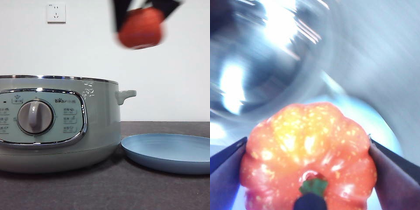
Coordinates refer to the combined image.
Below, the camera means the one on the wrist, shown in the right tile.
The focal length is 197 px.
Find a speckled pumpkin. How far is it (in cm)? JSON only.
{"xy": [308, 153], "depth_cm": 10.5}
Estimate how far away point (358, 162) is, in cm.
11.3
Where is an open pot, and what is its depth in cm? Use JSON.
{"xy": [247, 70], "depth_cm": 32.1}
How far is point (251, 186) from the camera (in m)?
0.107
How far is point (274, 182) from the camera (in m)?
0.106
